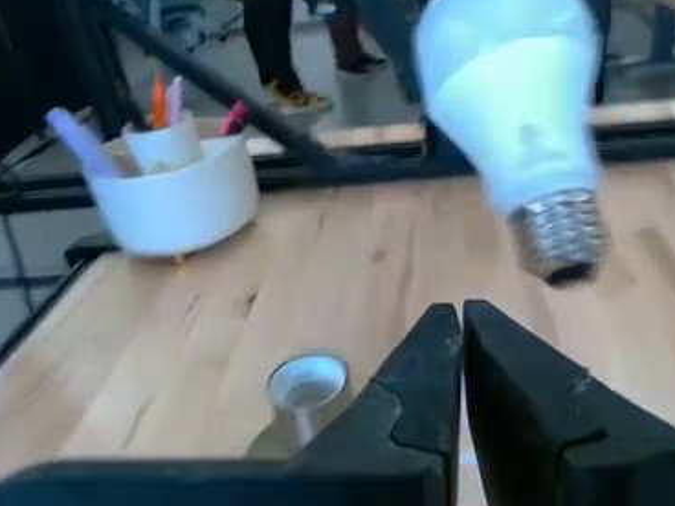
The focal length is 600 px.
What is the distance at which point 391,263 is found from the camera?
1.722ft

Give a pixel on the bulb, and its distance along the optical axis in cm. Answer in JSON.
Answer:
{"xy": [507, 63], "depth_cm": 15.3}

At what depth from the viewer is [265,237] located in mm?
607

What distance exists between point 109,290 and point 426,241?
0.962 feet

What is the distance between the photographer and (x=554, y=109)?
0.15m

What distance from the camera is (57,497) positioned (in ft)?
0.12

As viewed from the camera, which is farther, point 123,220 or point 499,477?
point 123,220

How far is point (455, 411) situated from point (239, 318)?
437 millimetres

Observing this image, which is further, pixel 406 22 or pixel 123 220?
pixel 123 220

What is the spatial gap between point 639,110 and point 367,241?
1.405 feet

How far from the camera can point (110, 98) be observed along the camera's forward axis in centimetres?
64.0

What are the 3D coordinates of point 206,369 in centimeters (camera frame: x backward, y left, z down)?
(-44.3, 9.3, 8.4)

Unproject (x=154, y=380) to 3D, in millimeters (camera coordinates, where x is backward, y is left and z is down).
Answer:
(-444, 128, 91)

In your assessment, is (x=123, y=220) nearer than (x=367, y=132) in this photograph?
Yes

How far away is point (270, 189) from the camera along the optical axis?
0.70 meters

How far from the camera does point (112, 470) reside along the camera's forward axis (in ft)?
0.12

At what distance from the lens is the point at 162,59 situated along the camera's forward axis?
617 mm

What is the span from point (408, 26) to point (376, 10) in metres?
0.01
